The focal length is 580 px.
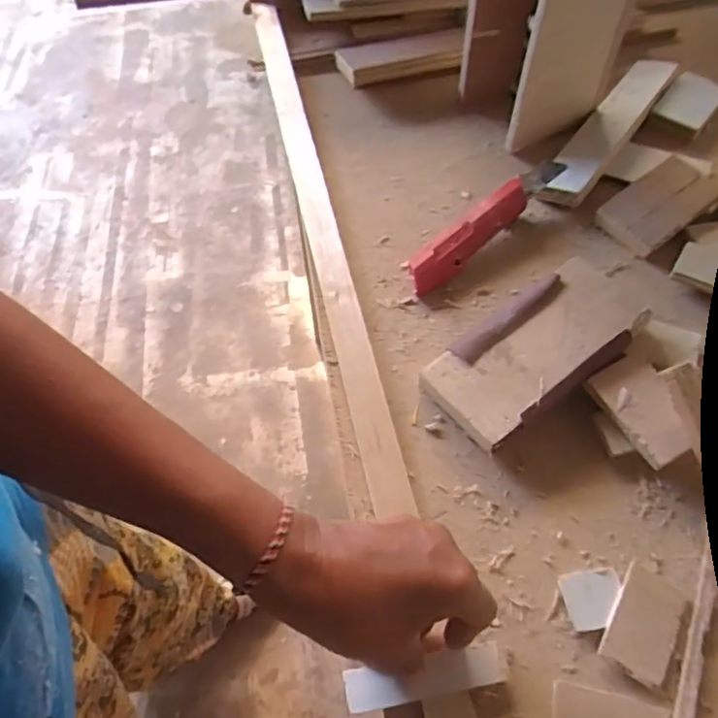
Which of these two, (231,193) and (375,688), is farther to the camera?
(231,193)

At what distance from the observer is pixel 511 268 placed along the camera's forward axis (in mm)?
454

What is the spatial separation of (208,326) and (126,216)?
1.598 ft

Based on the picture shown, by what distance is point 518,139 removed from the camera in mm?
516

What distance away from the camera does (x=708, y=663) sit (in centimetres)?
30.7

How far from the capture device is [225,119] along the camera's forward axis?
1.851 m

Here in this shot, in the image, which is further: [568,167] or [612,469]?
[568,167]

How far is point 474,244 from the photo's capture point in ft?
1.490

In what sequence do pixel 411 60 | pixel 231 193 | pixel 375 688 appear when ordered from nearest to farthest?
pixel 375 688
pixel 411 60
pixel 231 193

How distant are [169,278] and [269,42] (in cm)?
102.6

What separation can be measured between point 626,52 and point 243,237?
1.175 metres

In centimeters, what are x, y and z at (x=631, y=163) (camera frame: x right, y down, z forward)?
(23.2, -16.7, 49.6)

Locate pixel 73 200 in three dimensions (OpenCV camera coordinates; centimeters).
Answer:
(-84.8, -47.1, 172.3)

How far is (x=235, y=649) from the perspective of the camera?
1.048 m

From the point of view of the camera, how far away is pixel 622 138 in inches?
19.66

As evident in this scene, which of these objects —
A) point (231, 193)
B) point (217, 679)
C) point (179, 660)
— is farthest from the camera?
point (231, 193)

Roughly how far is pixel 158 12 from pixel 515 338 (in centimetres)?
227.5

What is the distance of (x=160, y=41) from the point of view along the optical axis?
210.6 cm

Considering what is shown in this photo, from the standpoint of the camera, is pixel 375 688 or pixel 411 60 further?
pixel 411 60

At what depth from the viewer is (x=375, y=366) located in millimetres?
405

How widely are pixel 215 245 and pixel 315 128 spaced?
3.608ft

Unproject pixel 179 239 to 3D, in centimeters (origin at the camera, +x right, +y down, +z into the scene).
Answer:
(-50.3, -33.5, 162.4)

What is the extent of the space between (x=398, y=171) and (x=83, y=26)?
2.263m
